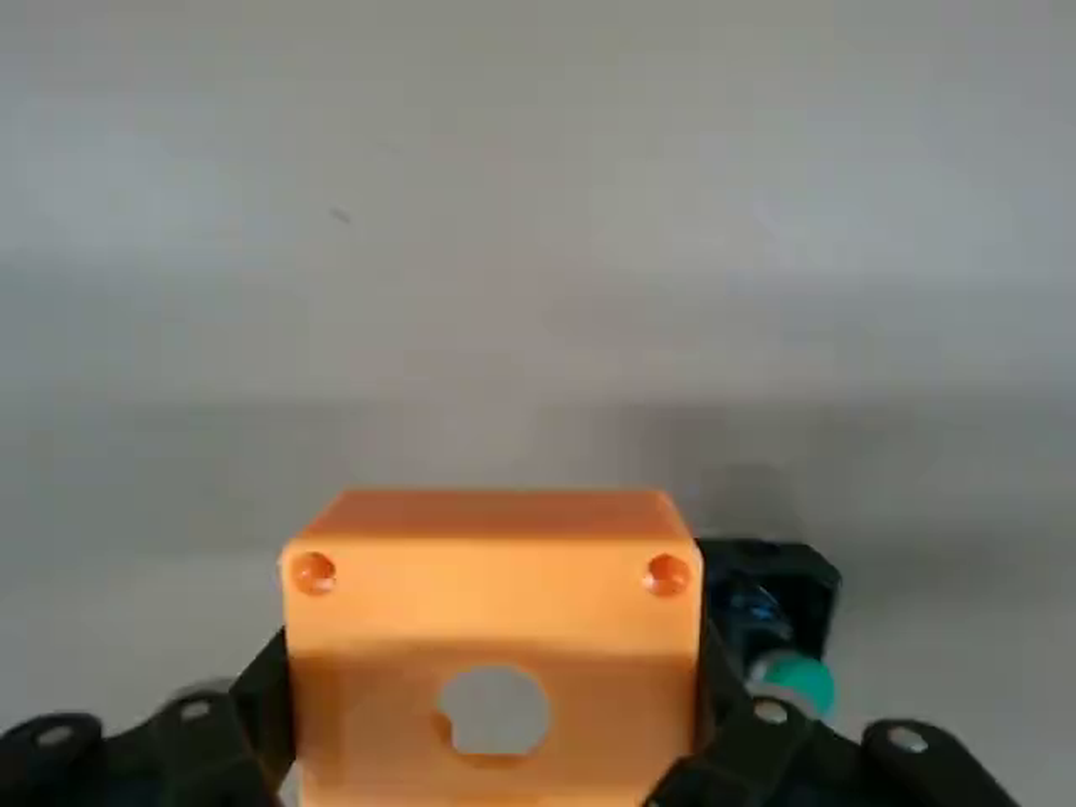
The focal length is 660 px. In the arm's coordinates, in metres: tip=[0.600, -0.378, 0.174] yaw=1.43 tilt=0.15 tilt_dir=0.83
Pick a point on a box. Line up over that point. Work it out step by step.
Box: pixel (491, 639)
Spot straight below the gripper: (487, 442)
Gap right in the picture ≈ -0.005 m
Gap up in the picture ≈ 0.018 m (measured in the arm's xy plane; from this camera angle, the point appears below the landing spot)
Picture right, in the arm's axes = (cos(yaw), sin(yaw)) = (cos(1.43), sin(1.43)) = (0.140, 0.990)
Picture up, in the arm's axes = (-sin(yaw), cos(yaw)) = (-0.990, 0.140)
Move = gap right × picture right + gap up × picture up = -0.005 × (0.140, 0.990) + 0.018 × (-0.990, 0.140) = (-0.019, -0.002) m
New position = tip + move = (0.600, -0.378) + (-0.019, -0.002) = (0.581, -0.380) m
Distance to move = √((-0.019)² + (-0.002)²) = 0.019 m
Already lined up (within 0.02 m)? 0.019 < 0.02, so yes
